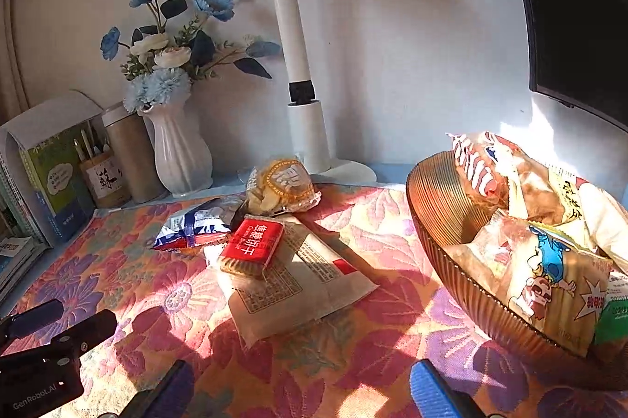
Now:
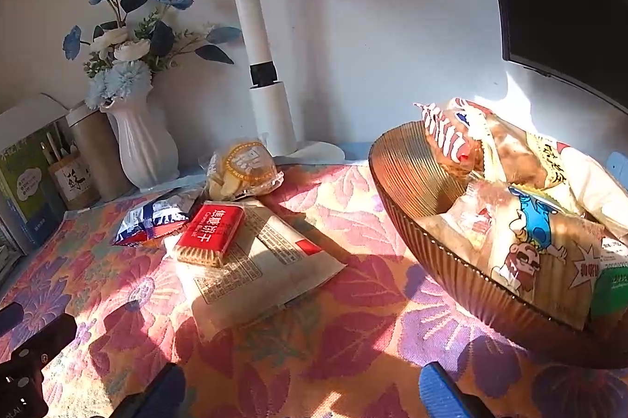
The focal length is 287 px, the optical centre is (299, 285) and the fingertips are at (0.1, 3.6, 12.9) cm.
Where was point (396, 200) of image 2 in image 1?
[427, 227]
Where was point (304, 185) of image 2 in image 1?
[338, 204]
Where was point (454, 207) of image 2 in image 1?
[478, 237]
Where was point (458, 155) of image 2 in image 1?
[486, 190]
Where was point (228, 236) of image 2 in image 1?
[270, 251]
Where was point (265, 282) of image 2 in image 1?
[304, 297]
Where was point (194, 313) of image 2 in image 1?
[236, 321]
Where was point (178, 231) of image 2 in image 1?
[219, 241]
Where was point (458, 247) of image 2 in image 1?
[480, 275]
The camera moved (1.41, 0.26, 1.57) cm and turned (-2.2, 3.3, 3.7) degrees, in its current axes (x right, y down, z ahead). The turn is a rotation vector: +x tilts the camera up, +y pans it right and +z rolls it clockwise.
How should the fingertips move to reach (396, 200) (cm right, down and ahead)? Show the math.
Match in image 1: (427, 227)
Lens distortion: small
Corrected for the turn = (427, 227) rotated by (2.2, -3.3, -3.7) degrees = (404, 209)
Disparity in y = 209 - 200 = 9 px, too small to triangulate
Estimated depth ~ 18.9 cm
Right of the camera ~ 6.9 cm
Down from the camera ~ -6.0 cm
From the fingertips = (right, down, depth) - fingertips = (6.9, -6.0, 18.9) - (0.1, 3.6, 12.9) = (6.8, -9.6, 6.0) cm
If I closed now, would that point be between the fingertips? no
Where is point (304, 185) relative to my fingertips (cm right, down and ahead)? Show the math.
Match in image 1: (338, 204)
Lens distortion: too large to triangulate
Estimated depth ~ 27.3 cm
Right of the camera ~ 0.5 cm
Down from the camera ~ -10.0 cm
From the fingertips = (right, down, depth) - fingertips = (0.5, -10.0, 27.3) - (0.1, 3.6, 12.9) = (0.4, -13.6, 14.4) cm
If I closed now, would that point be between the fingertips? no
